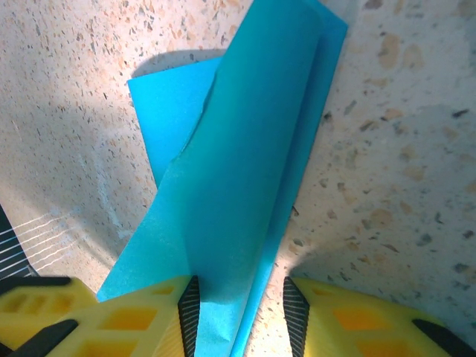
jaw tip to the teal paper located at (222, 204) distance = 0.036 m
